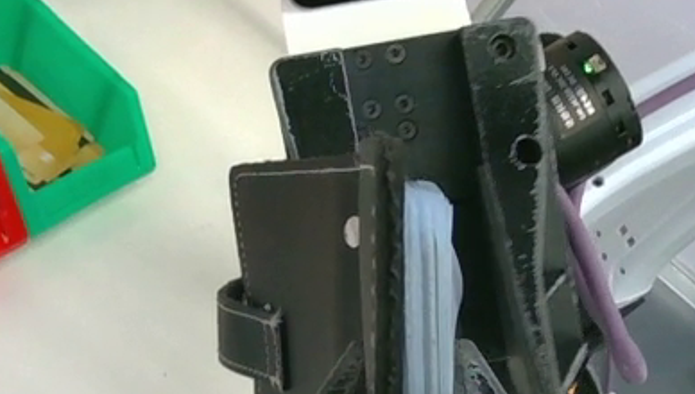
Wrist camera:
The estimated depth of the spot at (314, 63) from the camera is 222 millimetres.
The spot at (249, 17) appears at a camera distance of 847 millimetres.
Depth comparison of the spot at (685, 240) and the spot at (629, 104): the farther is the spot at (685, 240).
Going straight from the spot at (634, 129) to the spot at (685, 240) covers 254 millimetres.
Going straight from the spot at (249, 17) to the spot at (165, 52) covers 123 millimetres.
